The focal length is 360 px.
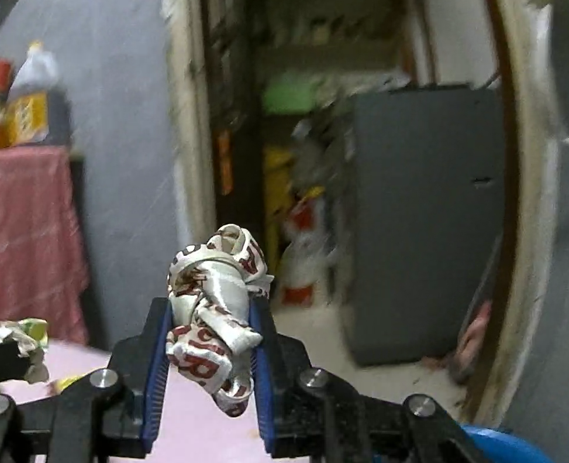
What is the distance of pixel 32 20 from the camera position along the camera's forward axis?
1.924 feet

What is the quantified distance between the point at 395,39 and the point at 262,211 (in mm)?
1210

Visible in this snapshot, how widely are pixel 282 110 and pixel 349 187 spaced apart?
0.75 m

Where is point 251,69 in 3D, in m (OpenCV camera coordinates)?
(-0.119, -0.702, 1.447)

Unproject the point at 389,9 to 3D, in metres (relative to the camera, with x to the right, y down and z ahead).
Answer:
(0.648, -1.188, 1.655)

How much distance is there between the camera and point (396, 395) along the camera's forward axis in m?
0.98

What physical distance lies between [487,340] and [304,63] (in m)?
1.58

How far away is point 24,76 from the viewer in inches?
21.57

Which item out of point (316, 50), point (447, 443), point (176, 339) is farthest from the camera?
point (316, 50)

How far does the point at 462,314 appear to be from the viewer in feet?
3.44

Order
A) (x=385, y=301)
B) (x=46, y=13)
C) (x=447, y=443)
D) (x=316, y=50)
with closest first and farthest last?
(x=447, y=443)
(x=46, y=13)
(x=385, y=301)
(x=316, y=50)

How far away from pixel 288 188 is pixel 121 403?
5.155 ft

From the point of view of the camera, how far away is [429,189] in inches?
38.46

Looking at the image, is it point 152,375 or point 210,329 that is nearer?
point 152,375

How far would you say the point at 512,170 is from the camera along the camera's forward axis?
0.68 m

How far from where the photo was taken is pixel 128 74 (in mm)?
610

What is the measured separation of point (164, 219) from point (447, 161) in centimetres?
79.1

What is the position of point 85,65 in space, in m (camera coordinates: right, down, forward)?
(-0.403, -0.353, 0.609)

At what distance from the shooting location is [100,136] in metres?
0.64

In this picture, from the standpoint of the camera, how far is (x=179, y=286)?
0.377 feet

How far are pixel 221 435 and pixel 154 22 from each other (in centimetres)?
69.4

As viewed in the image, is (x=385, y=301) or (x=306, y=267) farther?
(x=306, y=267)

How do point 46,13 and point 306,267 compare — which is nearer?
point 46,13
